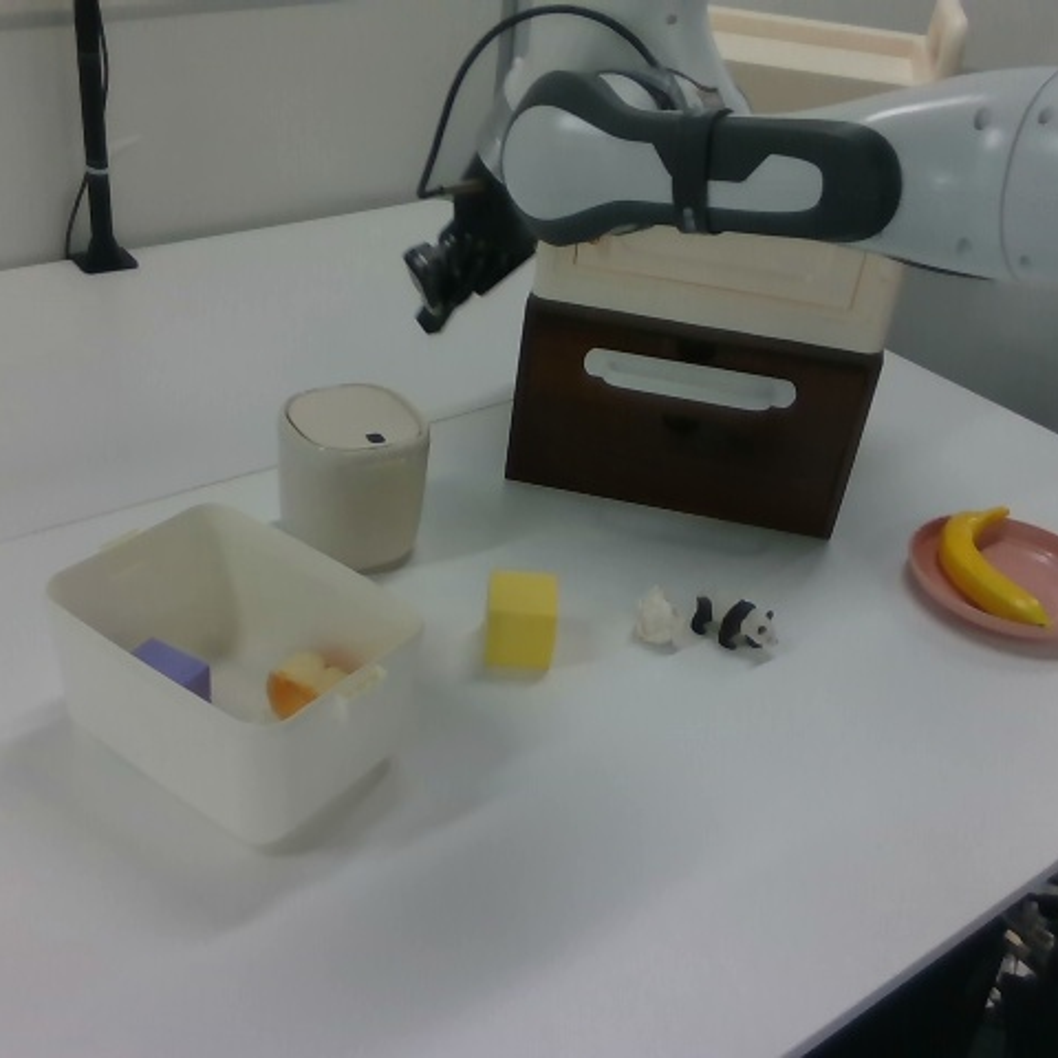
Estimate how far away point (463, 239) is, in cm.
100.5
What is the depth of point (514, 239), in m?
0.99
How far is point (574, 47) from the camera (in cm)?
86.8
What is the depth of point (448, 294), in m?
1.07
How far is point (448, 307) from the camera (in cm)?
108.6
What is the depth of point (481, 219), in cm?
98.6
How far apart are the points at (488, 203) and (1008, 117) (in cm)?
39.9
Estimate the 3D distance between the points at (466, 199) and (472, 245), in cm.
4.0
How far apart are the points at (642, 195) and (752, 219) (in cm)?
6.9
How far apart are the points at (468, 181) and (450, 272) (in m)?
0.09
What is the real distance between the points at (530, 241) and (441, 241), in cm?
6.7
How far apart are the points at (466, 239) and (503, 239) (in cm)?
3.0
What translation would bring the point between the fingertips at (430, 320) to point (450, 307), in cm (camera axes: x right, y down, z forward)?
1.7, -0.6, -2.8
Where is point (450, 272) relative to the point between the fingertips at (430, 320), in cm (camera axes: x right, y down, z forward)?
1.7, -2.9, -6.0
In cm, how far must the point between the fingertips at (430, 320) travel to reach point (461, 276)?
7.8
